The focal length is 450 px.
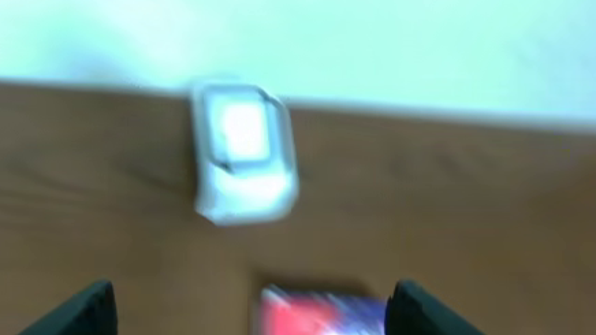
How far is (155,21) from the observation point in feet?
1.40

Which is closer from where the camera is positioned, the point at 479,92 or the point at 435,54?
the point at 435,54

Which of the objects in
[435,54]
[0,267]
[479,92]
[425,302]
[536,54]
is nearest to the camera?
[425,302]

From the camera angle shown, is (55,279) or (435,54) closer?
(55,279)

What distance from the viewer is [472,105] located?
2.281ft

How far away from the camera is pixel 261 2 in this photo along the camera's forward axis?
17.15 inches

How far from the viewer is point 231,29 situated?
17.99 inches

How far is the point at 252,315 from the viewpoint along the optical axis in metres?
0.43

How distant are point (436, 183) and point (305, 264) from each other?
240 millimetres

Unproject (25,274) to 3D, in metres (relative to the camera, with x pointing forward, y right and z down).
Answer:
(0.365, -0.237, 0.093)

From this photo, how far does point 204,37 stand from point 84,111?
0.511 ft

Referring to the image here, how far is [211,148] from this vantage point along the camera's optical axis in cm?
42.3

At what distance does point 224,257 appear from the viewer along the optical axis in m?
0.45

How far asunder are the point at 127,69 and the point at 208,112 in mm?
123

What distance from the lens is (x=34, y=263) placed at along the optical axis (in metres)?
0.37

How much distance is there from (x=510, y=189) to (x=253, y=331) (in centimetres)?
44.5

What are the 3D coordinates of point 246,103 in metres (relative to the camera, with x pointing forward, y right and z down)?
(0.448, -0.053, -0.066)

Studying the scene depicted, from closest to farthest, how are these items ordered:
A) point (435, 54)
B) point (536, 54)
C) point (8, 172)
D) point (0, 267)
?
point (0, 267) < point (8, 172) < point (435, 54) < point (536, 54)

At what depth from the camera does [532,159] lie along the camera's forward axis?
732 mm

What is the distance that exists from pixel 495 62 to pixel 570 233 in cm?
27.1

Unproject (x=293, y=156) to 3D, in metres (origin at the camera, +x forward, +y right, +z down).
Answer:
(0.548, -0.008, -0.014)

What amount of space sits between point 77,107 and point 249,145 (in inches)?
7.82

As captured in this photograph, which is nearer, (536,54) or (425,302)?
(425,302)
